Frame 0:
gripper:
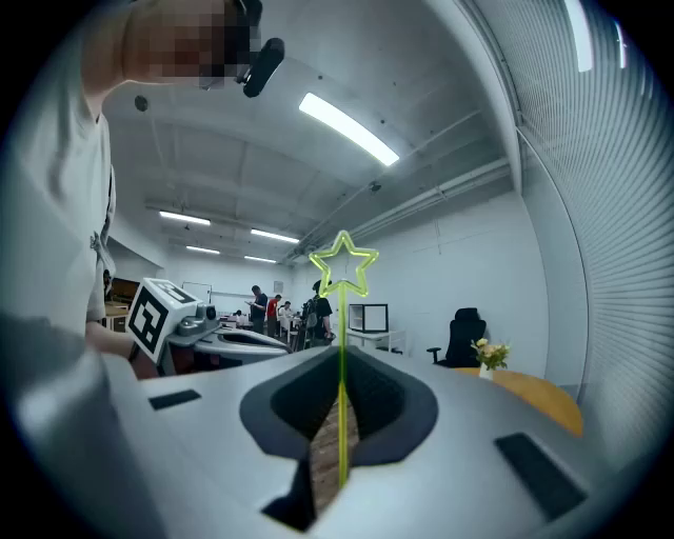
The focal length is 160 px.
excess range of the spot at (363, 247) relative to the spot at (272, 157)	1.5 metres
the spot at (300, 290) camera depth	6.2 metres
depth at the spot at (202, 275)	5.3 metres
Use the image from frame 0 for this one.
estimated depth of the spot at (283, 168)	2.8 metres
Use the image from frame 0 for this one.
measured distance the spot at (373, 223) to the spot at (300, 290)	4.3 metres
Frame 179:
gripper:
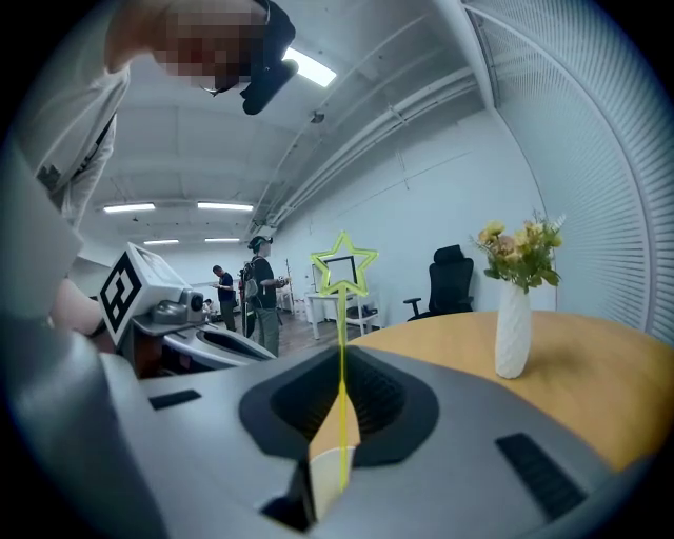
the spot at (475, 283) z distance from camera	1.4 metres
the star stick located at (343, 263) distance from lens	2.2 metres
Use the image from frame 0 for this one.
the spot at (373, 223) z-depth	3.0 metres
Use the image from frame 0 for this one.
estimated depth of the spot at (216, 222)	4.0 metres
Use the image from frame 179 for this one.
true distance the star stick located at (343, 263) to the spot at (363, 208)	1.1 metres
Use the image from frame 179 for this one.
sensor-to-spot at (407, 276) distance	2.1 metres
